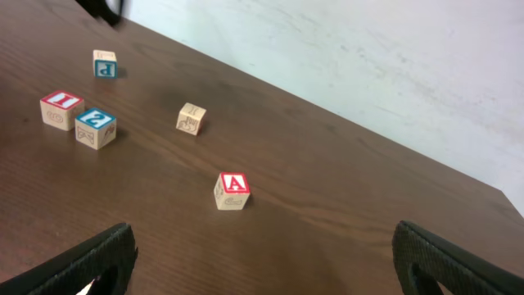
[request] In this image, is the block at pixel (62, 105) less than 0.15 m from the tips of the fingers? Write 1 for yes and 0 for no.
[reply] 0
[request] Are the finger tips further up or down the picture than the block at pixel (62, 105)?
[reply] down
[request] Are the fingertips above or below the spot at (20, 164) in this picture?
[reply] below
